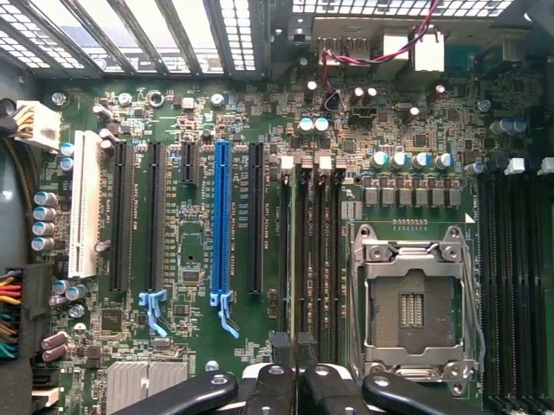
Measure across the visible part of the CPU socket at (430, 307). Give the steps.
Physical size: about 6.8 cm
Endpoints: (364, 315), (474, 302)
Apparent size = sqrt((474 - 364)^2 + (315 - 302)^2) = 111 px
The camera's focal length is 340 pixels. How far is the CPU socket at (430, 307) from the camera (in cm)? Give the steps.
Distance = focal length * physical size / apparent size = 340 * 6.8 / 111 = 20.8 cm
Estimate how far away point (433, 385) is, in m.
0.206
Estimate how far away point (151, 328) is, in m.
0.206
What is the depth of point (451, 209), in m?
0.214
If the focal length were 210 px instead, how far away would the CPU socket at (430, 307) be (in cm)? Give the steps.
Distance = focal length * physical size / apparent size = 210 * 6.8 / 111 = 12.9 cm
